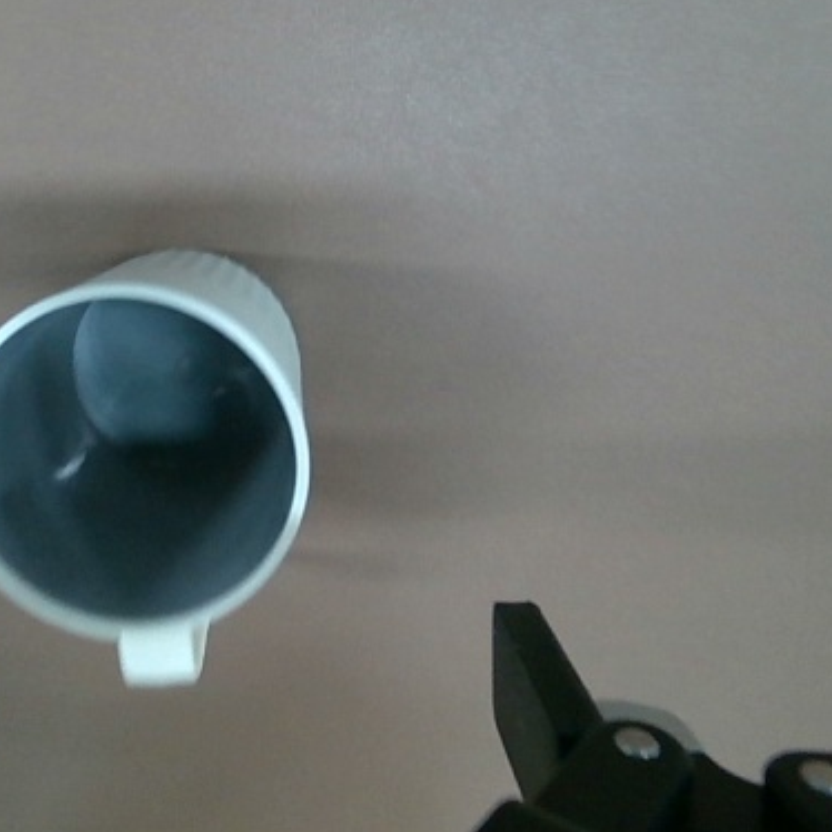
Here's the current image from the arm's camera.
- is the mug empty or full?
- The mug looks empty.
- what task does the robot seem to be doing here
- Probably reaching for a mug
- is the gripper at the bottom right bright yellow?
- No, it's black.
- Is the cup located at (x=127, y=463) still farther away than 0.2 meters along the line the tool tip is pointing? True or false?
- False.
